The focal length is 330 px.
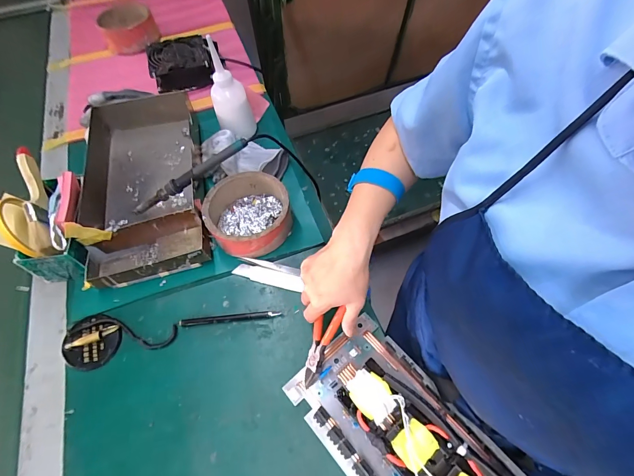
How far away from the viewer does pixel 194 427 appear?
382 millimetres

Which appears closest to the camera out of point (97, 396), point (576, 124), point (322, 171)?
point (576, 124)

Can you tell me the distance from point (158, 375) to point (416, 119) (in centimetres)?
41.5

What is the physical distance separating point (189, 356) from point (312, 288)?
195mm

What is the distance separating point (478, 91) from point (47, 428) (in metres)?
0.56

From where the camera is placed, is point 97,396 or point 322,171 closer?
point 97,396

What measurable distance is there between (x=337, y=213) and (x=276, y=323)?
31.02 inches

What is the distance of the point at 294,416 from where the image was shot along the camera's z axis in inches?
15.13

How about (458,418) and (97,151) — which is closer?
(458,418)

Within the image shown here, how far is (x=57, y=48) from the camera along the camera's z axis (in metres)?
0.88

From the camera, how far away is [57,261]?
43.9 cm

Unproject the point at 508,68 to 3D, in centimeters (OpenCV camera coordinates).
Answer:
(12.1, -10.8, 20.9)

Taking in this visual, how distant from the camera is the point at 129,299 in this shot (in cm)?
46.2

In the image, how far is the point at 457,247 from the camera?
24.3 centimetres

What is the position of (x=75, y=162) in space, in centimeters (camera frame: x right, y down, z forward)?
(-43.7, -13.7, 59.8)

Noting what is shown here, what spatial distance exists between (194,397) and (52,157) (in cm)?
51.4

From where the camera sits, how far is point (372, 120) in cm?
146.0

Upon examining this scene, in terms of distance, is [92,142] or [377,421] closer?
[377,421]

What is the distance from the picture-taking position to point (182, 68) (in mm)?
659

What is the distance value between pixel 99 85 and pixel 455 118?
843mm

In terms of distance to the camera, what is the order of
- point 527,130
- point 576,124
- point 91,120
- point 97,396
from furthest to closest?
point 91,120 → point 97,396 → point 527,130 → point 576,124

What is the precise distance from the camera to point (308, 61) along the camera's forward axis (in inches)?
43.42

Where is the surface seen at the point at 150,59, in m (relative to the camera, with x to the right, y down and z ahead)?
(-0.339, -0.363, 0.673)
